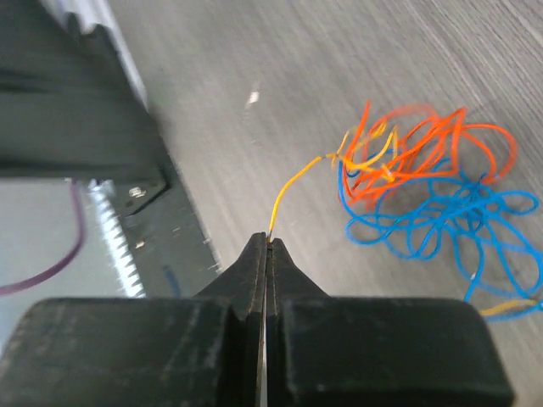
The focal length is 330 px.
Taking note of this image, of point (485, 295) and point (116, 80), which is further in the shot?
point (116, 80)

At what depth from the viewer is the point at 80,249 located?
38.8 cm

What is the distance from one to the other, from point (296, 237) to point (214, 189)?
0.087m

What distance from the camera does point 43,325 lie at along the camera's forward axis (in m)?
0.033

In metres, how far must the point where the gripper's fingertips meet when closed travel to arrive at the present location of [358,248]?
0.102

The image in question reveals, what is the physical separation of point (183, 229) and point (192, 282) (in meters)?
0.050

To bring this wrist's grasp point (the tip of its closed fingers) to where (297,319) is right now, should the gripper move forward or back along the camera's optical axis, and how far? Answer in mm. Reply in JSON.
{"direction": "back", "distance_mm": 115}

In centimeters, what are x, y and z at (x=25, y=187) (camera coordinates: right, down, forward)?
(-33.6, -2.1, 44.6)

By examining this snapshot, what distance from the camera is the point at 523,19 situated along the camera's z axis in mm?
178

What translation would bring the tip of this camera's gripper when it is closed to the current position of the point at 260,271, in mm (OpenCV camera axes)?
(-1, 3, -49)

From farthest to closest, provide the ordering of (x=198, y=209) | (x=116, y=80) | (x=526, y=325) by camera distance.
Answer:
(x=116, y=80) → (x=198, y=209) → (x=526, y=325)

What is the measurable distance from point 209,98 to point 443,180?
19.6cm

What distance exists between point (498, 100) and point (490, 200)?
2.23 inches

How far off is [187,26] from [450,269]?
0.943ft

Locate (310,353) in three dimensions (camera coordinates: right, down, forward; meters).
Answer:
(0.004, 0.014, 0.031)

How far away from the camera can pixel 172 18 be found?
0.995 feet

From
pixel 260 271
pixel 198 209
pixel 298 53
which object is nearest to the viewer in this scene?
pixel 260 271

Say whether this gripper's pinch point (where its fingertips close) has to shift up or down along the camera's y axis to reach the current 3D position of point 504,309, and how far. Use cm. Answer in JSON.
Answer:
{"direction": "down", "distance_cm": 4.3}

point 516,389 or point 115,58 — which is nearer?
point 516,389

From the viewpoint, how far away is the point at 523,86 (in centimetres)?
17.9

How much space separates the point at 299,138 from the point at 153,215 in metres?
0.169

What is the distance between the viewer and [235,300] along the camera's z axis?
78 millimetres

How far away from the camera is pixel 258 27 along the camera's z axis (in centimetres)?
25.9

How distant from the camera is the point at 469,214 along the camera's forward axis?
0.637 ft

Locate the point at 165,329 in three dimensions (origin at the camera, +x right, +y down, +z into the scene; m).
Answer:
(-0.011, 0.013, 0.033)

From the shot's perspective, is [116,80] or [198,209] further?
[116,80]

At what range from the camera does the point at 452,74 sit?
196mm
